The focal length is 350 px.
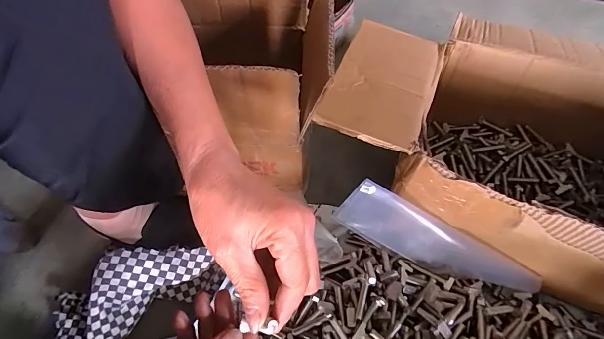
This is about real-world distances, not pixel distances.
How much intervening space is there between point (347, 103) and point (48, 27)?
11.90 inches

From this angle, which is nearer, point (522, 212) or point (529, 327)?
point (522, 212)

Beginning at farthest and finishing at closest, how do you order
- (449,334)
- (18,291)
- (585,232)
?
(18,291)
(449,334)
(585,232)

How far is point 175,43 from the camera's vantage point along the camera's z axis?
27.1cm

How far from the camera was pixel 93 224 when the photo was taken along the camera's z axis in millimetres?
437

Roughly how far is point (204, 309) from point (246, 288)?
72 mm

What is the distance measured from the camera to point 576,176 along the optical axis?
51.8 centimetres

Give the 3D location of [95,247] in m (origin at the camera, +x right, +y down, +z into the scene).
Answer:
(-0.320, 0.121, 0.529)

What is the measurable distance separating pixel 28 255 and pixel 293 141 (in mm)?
450

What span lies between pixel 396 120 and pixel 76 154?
1.038 ft

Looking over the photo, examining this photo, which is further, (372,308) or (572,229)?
(372,308)

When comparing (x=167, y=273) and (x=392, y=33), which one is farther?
(x=392, y=33)

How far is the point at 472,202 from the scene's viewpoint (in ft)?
1.230

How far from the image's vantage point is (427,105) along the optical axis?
0.440m

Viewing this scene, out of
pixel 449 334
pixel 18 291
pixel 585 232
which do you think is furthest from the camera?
pixel 18 291

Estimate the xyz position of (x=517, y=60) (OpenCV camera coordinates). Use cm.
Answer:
(29.5, -14.9, 50.2)

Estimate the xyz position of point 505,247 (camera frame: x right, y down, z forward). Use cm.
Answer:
(23.2, 9.0, 41.4)

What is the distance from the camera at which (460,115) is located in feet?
1.929

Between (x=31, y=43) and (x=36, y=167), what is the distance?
12.2 centimetres

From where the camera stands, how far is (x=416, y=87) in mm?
448

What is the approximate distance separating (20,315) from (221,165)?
1.572ft

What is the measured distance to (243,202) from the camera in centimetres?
21.5

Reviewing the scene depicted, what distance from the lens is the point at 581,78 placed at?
0.482 meters
